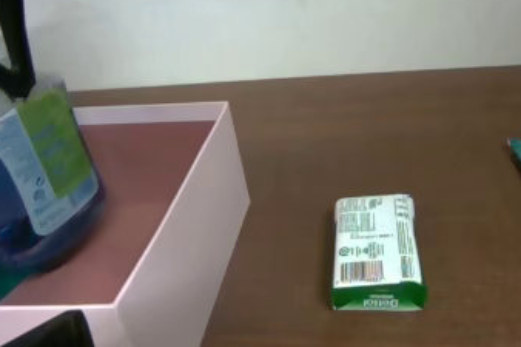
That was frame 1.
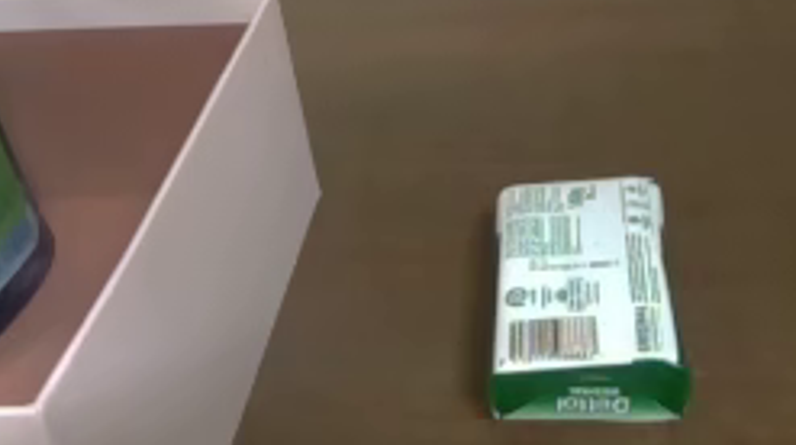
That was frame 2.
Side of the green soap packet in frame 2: right.
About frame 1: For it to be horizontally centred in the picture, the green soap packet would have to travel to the left.
